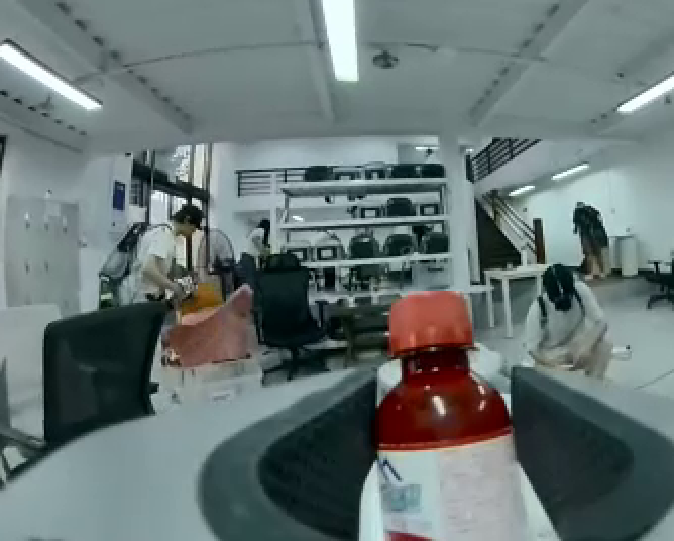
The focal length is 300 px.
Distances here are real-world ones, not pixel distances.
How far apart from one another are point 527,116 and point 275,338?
4.153 metres

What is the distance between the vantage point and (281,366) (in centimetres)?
297.6

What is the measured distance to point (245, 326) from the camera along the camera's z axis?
2.662 m

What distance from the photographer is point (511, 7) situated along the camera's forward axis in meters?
1.479

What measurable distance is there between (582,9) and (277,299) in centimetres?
344.9

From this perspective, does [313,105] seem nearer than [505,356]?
No

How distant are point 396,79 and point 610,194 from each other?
4.742 meters

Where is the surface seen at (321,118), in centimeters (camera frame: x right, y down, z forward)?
(-26.5, -184.7, 355.0)

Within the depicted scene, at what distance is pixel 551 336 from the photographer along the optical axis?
150.6 cm

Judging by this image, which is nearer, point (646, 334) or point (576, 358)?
point (576, 358)

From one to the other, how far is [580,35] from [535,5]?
2.046ft

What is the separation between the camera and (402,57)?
2348 millimetres

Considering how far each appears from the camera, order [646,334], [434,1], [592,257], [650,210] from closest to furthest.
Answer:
[434,1]
[646,334]
[650,210]
[592,257]

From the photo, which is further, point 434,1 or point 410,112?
point 410,112

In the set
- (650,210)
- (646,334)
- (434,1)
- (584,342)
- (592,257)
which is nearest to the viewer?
(584,342)

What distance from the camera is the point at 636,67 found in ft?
5.426

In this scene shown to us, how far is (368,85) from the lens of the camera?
9.530ft

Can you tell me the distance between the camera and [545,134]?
3.328m

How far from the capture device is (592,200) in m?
4.482

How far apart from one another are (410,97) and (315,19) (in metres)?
1.722

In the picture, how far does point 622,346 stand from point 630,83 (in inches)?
116.49

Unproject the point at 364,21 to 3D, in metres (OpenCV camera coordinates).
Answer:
(0.082, -1.925, 1.938)

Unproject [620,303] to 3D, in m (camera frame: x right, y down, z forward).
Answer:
(3.976, 0.657, 3.158)
